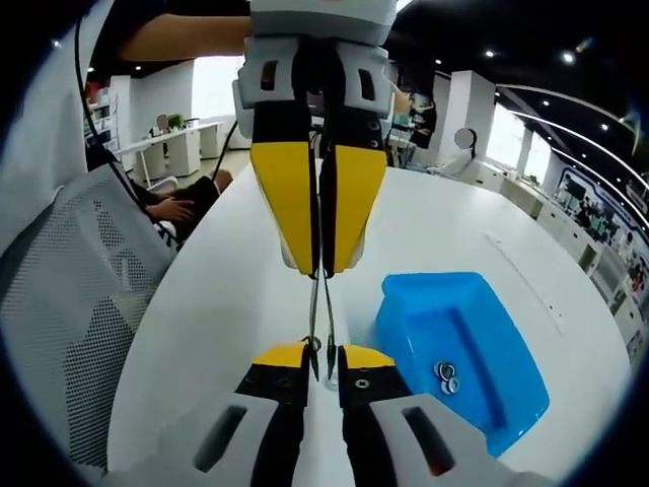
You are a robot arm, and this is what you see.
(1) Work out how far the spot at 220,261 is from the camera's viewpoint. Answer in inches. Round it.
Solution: 10 inches.
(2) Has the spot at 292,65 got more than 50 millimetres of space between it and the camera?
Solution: Yes.
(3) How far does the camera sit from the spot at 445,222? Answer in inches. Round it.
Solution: 16 inches.
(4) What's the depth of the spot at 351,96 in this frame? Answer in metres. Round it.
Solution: 0.08 metres.
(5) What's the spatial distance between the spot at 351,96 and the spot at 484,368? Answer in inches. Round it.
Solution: 10 inches.
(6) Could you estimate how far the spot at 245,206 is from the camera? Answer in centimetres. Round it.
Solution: 36 centimetres.
